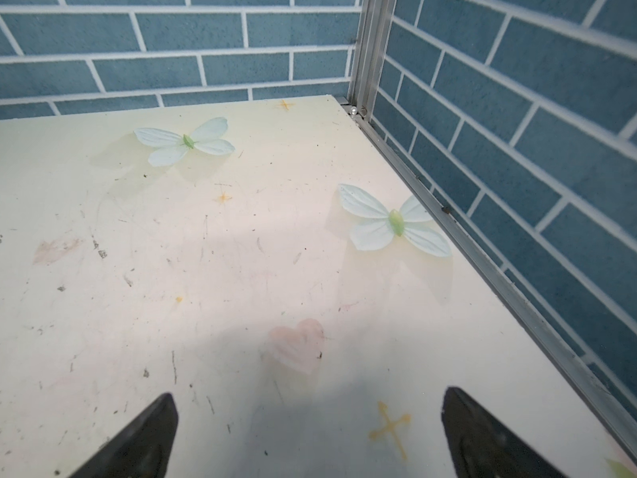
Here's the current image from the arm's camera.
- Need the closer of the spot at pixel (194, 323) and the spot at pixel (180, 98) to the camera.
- The spot at pixel (194, 323).
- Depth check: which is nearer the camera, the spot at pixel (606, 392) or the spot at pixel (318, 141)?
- The spot at pixel (606, 392).
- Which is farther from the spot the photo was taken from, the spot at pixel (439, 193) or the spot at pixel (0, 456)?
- The spot at pixel (439, 193).
